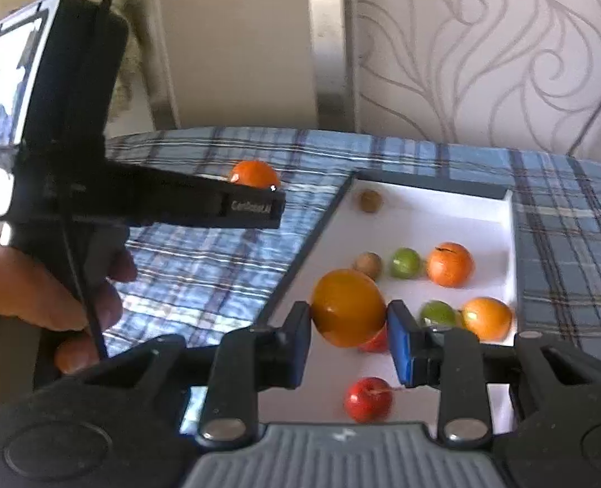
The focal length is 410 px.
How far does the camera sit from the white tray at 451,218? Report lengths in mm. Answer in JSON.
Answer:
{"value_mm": 400}
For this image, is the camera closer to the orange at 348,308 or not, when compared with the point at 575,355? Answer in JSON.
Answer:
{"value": false}
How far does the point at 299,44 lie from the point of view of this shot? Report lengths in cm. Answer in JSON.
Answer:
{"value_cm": 57.9}
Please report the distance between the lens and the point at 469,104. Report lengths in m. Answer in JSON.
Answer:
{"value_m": 0.597}
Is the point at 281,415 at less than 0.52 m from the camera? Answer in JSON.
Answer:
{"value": true}
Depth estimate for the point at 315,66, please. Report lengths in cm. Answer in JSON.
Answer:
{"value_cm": 58.6}
